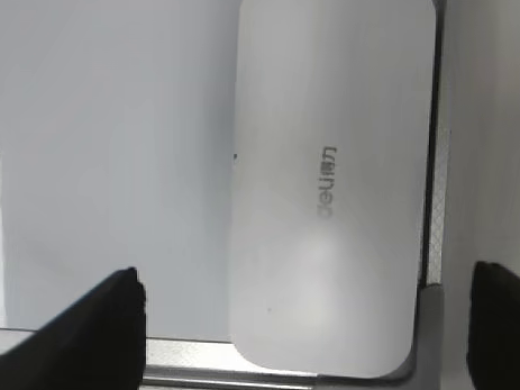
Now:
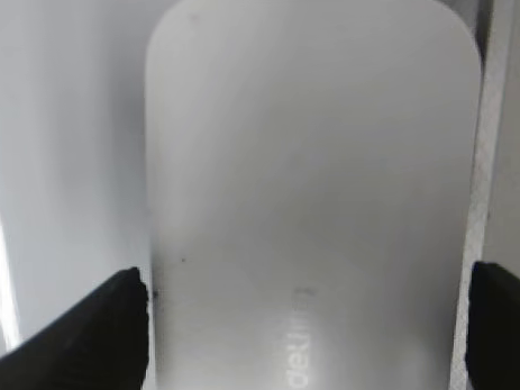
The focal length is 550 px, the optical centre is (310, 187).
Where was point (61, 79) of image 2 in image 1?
[169, 45]
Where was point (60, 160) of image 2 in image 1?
[161, 101]
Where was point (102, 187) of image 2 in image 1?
[188, 120]
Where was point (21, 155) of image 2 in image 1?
[136, 97]
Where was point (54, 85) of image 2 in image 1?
[164, 49]
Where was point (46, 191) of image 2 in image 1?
[149, 123]
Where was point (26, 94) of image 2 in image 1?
[144, 55]
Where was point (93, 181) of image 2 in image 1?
[182, 116]
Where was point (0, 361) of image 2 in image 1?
on the gripper
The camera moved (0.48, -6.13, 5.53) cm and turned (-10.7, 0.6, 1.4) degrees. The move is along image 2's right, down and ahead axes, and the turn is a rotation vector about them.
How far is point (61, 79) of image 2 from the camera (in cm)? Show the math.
Same point in image 1: (169, 45)
Lens distortion: small
Corrected for the turn = (169, 45) rotated by (10.7, -0.6, -1.4) degrees = (148, -68)
Disparity in y = -68 - 79 = -147 px
Pixels from centre = -68 - 187 = -255 px
Depth = (focal length × move down - pixels from centre × move ahead) / disparity = (550 × (-6.13) - (-255) × 5.53) / (-147) = (-3371.5 - (-1410.15)) / (-147) = -1961.35 / (-147) = 13.3 cm
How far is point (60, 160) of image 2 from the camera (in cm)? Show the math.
Same point in image 1: (161, 101)
Lens distortion: small
Corrected for the turn = (161, 101) rotated by (10.7, -0.6, -1.4) degrees = (144, -5)
Disparity in y = -5 - 160 = -165 px
Pixels from centre = -5 - 187 = -192 px
Depth = (focal length × move down - pixels from centre × move ahead) / disparity = (550 × (-6.13) - (-192) × 5.53) / (-165) = (-3371.5 - (-1061.76)) / (-165) = -2309.74 / (-165) = 14.0 cm
